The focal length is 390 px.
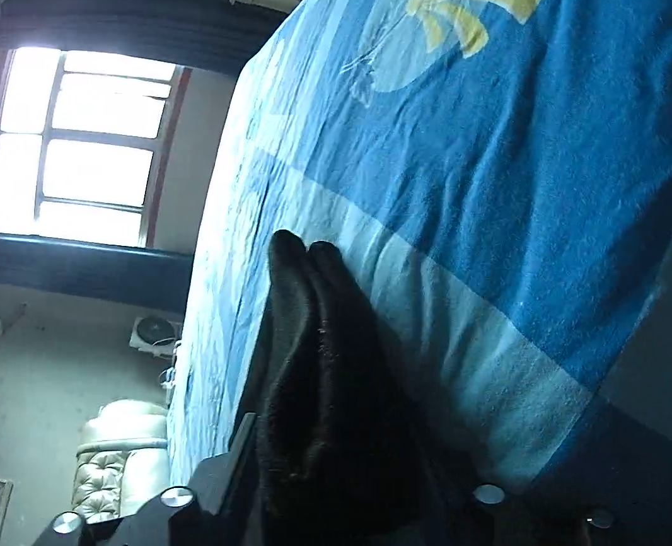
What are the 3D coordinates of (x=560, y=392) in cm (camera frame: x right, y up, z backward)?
(4.6, -2.3, -6.6)

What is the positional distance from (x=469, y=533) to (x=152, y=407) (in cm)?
239.9

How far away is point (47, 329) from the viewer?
2.689 meters

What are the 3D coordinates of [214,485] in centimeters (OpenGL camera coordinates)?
(-3.0, -5.1, -8.0)

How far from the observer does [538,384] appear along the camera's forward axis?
7.1 cm

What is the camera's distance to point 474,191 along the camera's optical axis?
9.7cm

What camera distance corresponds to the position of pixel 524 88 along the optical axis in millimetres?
83

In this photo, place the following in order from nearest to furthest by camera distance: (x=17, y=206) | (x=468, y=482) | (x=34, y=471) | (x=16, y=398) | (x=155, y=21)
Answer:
(x=468, y=482)
(x=34, y=471)
(x=16, y=398)
(x=155, y=21)
(x=17, y=206)

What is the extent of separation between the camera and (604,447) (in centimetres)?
5.6

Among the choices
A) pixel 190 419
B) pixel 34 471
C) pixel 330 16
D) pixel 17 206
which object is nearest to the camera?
pixel 330 16

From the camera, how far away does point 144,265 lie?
294.1 cm

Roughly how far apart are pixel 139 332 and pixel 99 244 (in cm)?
82.7

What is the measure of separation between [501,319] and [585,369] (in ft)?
0.080

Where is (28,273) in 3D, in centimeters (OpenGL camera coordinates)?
(-266.8, 10.7, -258.4)

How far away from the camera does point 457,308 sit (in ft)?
0.316

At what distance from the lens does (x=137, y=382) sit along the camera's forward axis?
252.9 centimetres

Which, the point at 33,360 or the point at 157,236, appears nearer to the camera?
the point at 33,360

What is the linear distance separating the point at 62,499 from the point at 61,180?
2.568 m

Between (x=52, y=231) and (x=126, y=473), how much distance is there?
7.817 ft

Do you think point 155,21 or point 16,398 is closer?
point 16,398

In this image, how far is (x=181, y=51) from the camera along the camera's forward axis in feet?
7.914

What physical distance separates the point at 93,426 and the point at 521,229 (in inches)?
95.28

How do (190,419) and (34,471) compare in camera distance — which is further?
(34,471)
